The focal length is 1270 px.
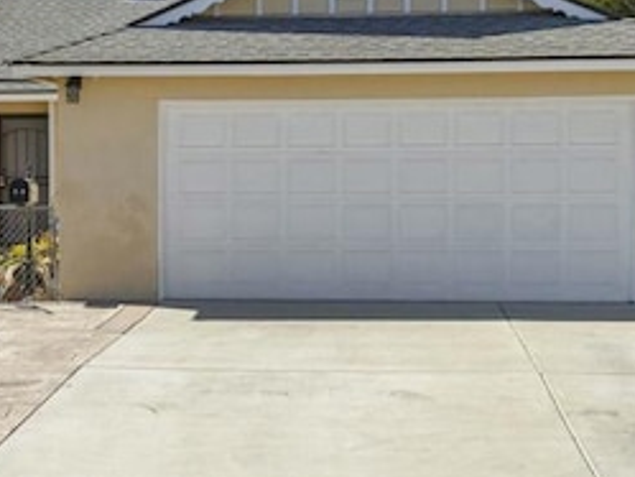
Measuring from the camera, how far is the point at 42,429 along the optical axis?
8.50m

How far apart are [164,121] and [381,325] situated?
3.73 metres

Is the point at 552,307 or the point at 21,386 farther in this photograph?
the point at 552,307

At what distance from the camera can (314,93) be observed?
14.8 m

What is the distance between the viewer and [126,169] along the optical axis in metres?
14.9

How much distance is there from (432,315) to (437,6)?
15.2 ft

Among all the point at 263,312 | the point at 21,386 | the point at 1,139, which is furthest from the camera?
the point at 1,139

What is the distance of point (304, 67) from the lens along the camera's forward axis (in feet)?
47.0

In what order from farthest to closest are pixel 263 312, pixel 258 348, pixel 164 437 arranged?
1. pixel 263 312
2. pixel 258 348
3. pixel 164 437

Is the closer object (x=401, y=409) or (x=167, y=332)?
(x=401, y=409)

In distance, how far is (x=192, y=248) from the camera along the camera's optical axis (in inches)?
591

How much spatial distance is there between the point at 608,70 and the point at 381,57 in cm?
247

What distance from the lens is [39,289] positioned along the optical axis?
1535 centimetres

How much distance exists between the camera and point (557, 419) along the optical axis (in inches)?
355

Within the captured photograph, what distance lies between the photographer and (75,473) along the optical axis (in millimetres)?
7486

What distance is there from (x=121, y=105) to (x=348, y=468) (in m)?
8.11

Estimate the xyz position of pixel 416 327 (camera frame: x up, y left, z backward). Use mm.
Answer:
(-881, -970, -13030)

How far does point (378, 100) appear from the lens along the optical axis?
14807 mm

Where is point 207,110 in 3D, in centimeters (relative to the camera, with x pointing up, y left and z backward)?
(150, 128, -1487)

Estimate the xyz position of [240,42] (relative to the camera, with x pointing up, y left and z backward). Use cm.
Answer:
(236, 92, -1524)

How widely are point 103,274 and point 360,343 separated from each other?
428 centimetres

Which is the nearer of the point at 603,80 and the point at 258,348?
the point at 258,348

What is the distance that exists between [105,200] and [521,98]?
4.94m
